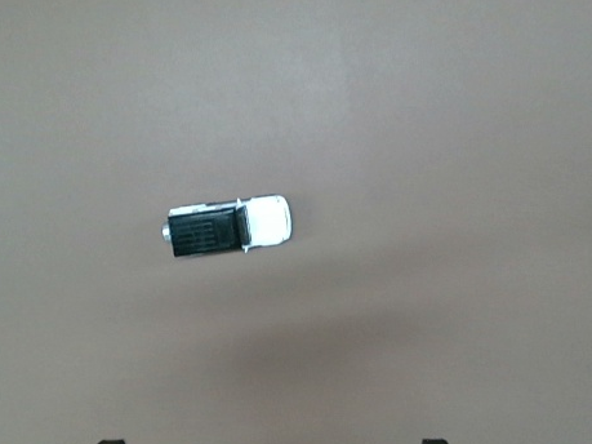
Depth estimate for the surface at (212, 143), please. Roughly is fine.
about 0.54 m
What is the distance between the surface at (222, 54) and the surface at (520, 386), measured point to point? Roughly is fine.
about 0.50 m
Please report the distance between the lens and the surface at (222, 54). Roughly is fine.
about 0.53 m
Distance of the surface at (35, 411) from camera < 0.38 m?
no
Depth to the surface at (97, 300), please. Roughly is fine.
about 0.56 m
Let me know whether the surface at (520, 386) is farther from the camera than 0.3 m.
yes
